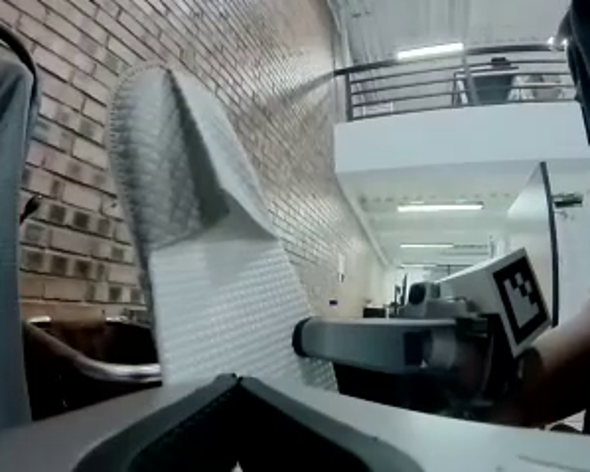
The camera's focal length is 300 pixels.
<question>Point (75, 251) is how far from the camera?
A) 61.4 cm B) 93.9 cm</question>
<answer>A</answer>
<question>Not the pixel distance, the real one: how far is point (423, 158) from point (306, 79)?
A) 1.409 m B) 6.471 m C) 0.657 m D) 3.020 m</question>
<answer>A</answer>
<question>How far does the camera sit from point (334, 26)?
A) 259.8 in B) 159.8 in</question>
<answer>B</answer>
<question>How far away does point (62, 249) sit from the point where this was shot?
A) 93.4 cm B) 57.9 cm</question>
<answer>B</answer>
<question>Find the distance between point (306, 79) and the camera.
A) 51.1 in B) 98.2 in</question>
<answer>B</answer>
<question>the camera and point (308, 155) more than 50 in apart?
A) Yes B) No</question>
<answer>A</answer>
